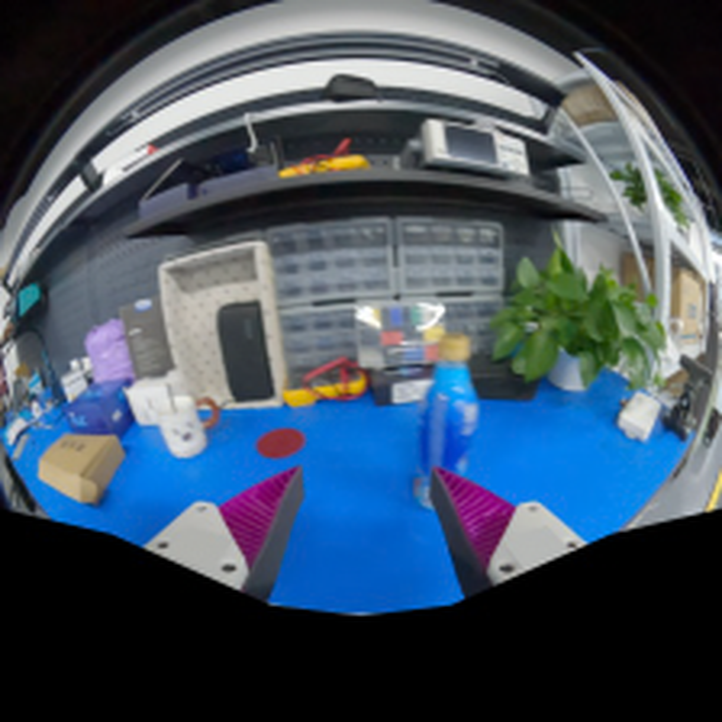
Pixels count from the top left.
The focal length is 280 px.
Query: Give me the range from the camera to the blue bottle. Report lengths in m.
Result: Maybe 0.277 m.
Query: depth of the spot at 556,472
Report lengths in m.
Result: The spot at 556,472 sits about 0.355 m away.
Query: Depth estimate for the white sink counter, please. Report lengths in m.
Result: I can't find the white sink counter in this picture.
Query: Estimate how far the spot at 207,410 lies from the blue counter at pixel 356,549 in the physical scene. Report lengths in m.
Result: My estimate is 0.482 m.
